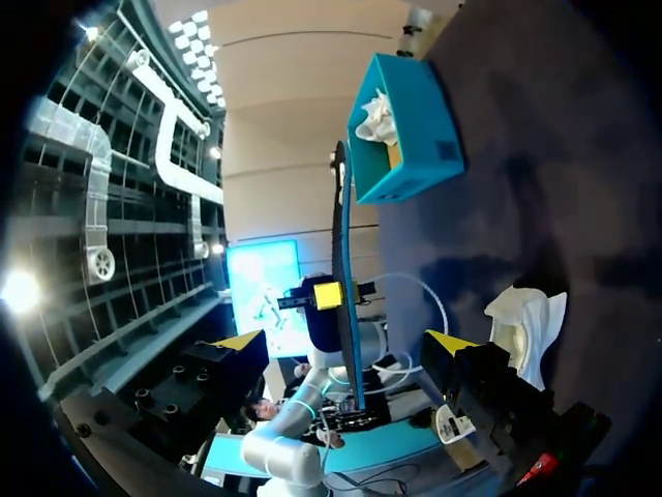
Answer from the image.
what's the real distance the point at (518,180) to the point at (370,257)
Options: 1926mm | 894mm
1926mm
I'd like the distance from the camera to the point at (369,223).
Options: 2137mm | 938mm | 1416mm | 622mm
2137mm
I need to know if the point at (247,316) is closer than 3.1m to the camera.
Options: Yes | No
Yes
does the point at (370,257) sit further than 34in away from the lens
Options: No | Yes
Yes
